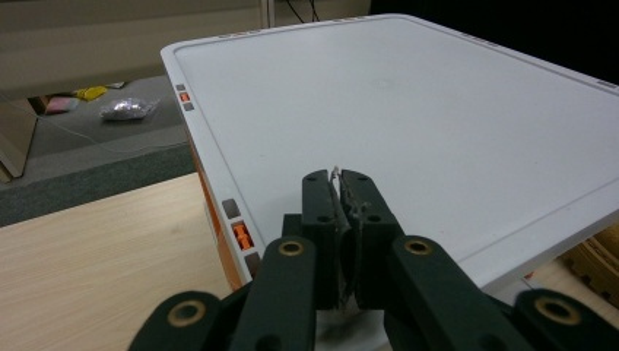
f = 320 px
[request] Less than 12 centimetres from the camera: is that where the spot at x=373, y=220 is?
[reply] Yes
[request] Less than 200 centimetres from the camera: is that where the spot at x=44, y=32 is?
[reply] Yes
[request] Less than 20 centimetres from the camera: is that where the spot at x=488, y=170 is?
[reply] Yes
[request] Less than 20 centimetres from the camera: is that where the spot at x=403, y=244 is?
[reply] Yes
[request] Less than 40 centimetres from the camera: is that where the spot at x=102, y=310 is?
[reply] Yes
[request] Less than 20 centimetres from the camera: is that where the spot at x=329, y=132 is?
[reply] Yes
